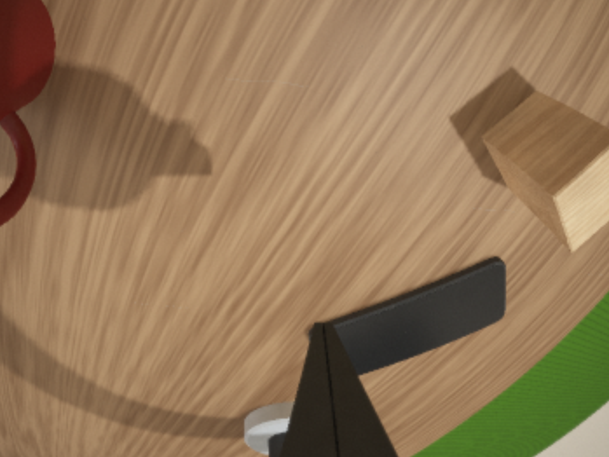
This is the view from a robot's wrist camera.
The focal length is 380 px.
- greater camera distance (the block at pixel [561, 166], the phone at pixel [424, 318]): The phone
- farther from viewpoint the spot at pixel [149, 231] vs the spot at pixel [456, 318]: The spot at pixel [456, 318]
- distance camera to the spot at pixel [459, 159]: 0.202 m
